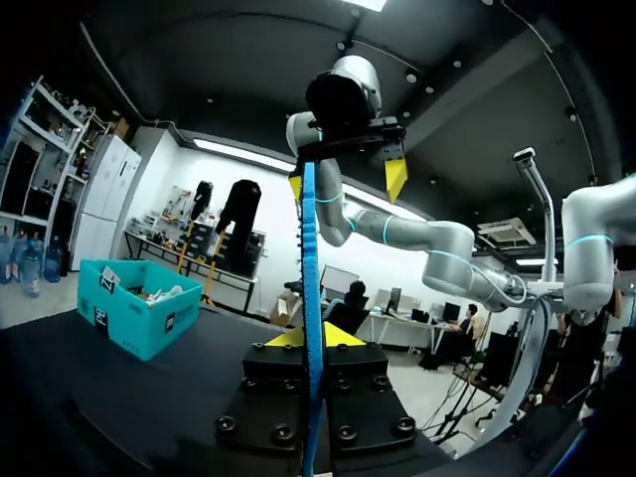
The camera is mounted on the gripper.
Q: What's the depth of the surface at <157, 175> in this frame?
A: 273 centimeters
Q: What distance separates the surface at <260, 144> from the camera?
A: 302 centimeters
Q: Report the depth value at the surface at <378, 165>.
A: 316 centimeters
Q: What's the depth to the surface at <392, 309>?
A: 324 centimeters
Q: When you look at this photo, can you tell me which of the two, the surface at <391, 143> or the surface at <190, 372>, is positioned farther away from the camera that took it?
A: the surface at <190, 372>
